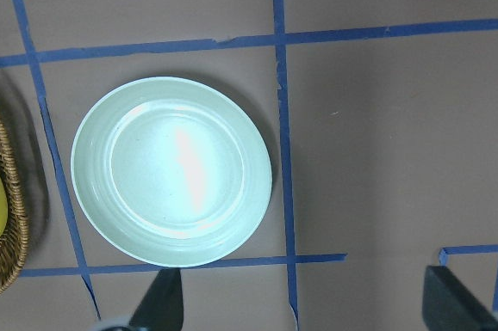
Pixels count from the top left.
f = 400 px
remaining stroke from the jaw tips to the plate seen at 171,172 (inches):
10
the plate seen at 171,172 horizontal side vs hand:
left
